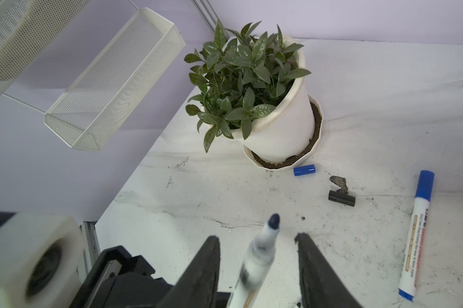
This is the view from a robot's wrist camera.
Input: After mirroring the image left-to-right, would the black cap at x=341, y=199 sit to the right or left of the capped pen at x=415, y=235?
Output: right
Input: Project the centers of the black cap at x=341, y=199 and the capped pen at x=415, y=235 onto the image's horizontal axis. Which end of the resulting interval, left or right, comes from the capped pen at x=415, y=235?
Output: right
